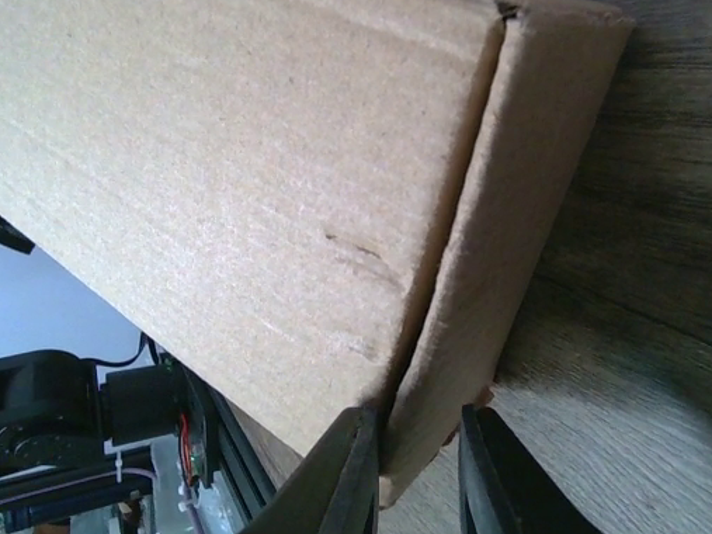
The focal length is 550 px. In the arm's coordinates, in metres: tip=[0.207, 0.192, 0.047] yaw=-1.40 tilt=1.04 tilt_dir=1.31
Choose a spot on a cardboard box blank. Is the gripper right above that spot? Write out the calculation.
Cardboard box blank: pixel (295, 145)
Where the gripper would land: (419, 438)
Error right in the image: about -0.010 m
Error up in the image: about 0.050 m
Image right, in the arm's axes = (cos(yaw), sin(yaw)) = (cos(-1.40), sin(-1.40)) = (0.170, -0.985)
Image up, in the arm's axes = (-sin(yaw), cos(yaw)) = (0.985, 0.170)
Move = error right * image right + error up * image up = -0.010 * (0.170, -0.985) + 0.050 * (0.985, 0.170) = (0.048, 0.018) m
Target = tip + move = (0.207, 0.192) + (0.048, 0.018) = (0.255, 0.210) m
Length of the move = sqrt(0.048^2 + 0.018^2) = 0.051 m
Lined up (within 0.02 m)? 0.051 >= 0.02, so no
